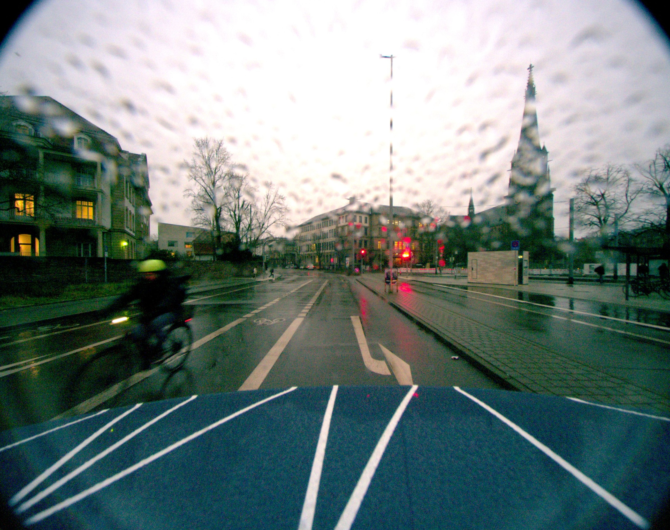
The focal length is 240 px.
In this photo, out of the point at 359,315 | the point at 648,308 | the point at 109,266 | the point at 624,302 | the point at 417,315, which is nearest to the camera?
the point at 417,315

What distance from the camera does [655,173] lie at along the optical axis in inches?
1415

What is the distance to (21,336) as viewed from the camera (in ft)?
20.6

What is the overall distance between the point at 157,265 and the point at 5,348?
21954 mm

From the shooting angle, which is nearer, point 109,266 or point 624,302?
point 624,302

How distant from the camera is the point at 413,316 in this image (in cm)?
706

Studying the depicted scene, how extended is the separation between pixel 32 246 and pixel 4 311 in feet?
115

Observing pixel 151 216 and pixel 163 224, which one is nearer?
pixel 151 216

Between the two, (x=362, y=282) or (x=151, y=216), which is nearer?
(x=362, y=282)

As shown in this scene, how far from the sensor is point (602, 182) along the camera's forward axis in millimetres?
41071

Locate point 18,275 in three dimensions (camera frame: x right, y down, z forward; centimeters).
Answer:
(-2481, 61, 1835)

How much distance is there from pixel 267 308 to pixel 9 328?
23.2 ft

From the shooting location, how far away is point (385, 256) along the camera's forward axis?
2722 inches

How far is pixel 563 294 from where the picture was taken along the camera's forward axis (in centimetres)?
1391

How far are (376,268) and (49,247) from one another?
208 ft

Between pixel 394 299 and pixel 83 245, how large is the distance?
3967 centimetres

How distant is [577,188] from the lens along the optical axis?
45.0 metres

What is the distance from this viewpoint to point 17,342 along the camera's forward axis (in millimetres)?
5846

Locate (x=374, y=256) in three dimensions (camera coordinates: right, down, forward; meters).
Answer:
(12.18, -3.61, 75.09)

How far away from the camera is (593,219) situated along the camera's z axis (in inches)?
1650

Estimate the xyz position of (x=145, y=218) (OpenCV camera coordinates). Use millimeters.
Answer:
(-38530, -9828, 47463)

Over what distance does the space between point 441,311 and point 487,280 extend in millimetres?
15607

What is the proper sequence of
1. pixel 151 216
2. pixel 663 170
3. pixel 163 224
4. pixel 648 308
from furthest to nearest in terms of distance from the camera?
pixel 163 224
pixel 151 216
pixel 663 170
pixel 648 308
